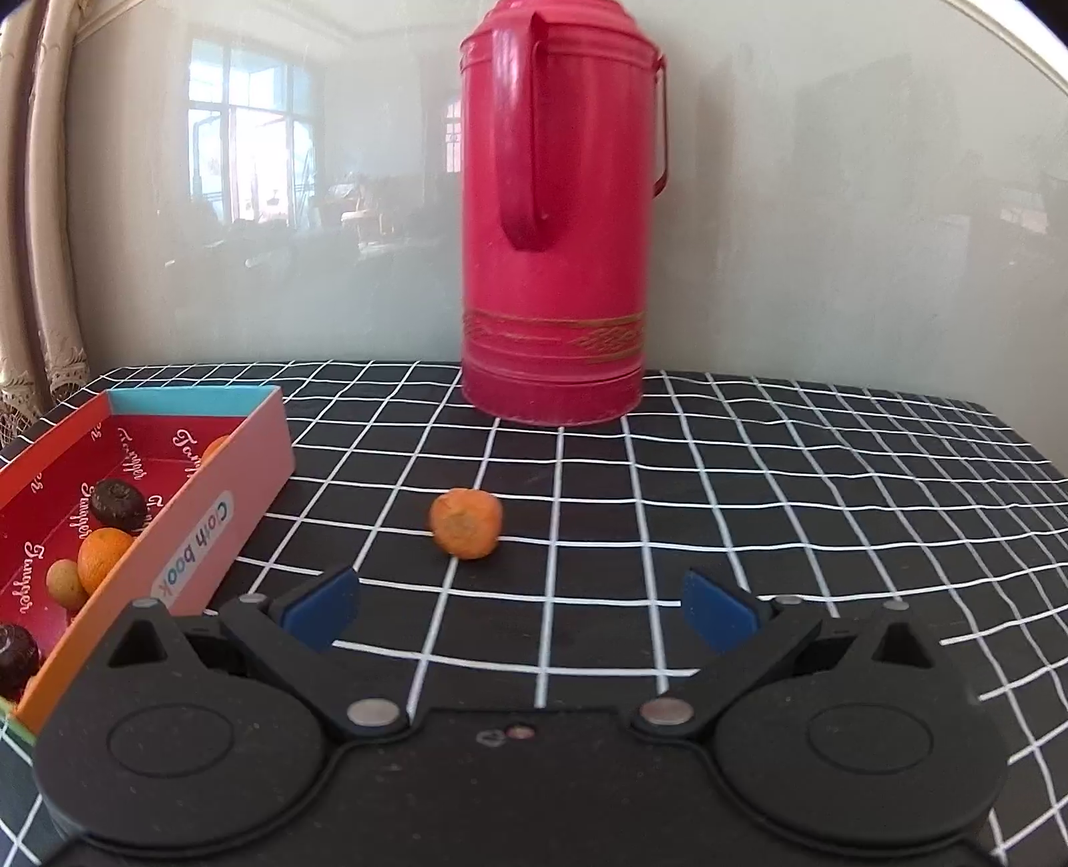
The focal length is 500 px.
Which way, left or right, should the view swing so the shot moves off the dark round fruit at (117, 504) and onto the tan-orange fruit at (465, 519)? Right
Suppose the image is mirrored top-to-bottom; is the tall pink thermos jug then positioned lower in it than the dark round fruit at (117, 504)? Yes
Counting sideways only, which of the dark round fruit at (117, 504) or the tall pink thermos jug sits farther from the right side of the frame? The dark round fruit
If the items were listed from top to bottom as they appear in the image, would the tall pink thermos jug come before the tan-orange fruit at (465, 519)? Yes
